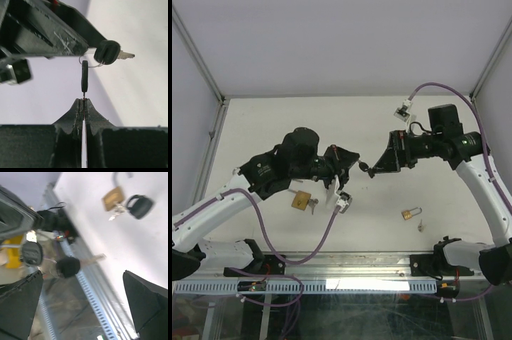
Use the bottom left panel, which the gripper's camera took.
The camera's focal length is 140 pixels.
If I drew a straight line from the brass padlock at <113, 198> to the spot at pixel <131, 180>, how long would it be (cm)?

6.8 centimeters

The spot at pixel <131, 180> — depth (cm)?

40.3 centimeters

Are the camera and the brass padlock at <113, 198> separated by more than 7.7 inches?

yes

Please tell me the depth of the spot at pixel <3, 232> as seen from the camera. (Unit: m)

0.146 meters

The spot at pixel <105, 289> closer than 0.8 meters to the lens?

yes

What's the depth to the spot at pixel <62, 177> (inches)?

26.0 inches

